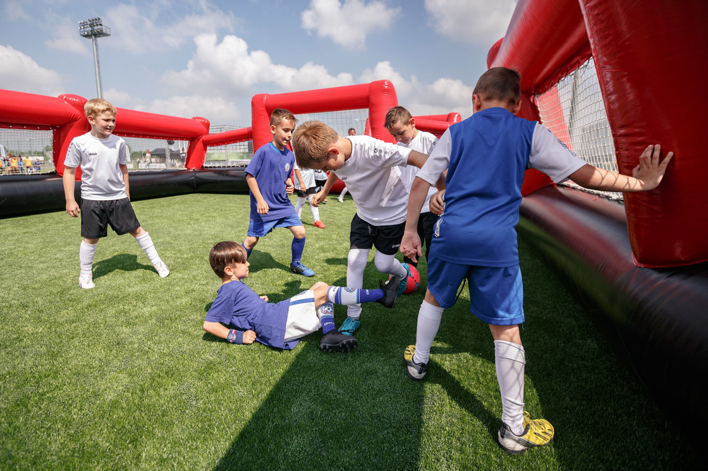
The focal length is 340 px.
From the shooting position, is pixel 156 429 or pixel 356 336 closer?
pixel 156 429

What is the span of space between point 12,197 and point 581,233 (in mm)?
9218

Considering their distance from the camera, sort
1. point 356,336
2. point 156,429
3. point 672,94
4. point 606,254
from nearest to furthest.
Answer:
point 672,94, point 156,429, point 606,254, point 356,336

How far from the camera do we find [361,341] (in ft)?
7.95

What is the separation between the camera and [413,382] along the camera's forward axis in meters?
2.02

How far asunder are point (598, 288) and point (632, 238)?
0.40 meters

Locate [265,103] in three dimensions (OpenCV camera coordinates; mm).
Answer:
(-2426, -3643, 9344)

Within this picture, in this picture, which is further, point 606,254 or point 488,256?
point 606,254

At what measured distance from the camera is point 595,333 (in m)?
2.56

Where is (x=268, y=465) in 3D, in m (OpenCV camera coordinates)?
(-0.37, 1.01, 1.49)

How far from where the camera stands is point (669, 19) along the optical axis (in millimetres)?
1361

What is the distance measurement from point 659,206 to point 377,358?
66.7 inches

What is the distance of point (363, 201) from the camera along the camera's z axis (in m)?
2.49

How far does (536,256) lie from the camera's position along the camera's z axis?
4.28 metres

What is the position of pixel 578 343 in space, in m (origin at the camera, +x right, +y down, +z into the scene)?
(1.60, 0.77, 2.43)

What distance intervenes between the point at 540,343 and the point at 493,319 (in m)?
1.19

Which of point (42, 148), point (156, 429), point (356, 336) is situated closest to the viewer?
point (156, 429)

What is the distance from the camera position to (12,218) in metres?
6.67

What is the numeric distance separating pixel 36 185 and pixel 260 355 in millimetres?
7595

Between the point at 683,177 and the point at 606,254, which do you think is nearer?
the point at 683,177

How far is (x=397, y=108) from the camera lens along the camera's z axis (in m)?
3.39

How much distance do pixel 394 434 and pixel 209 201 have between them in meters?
8.77

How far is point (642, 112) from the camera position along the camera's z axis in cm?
149
